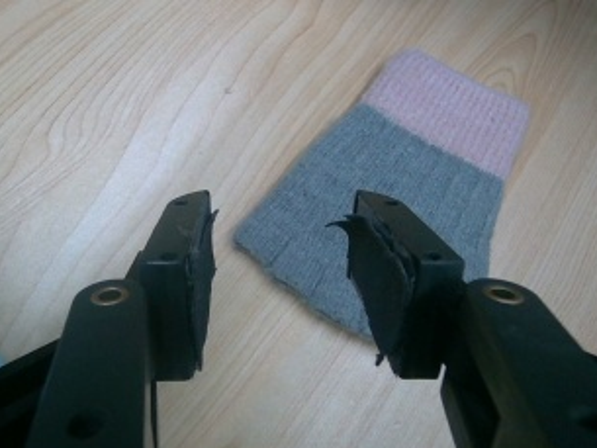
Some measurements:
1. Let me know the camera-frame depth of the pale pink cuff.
0.220 m.
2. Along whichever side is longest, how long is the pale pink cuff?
0.080 m.
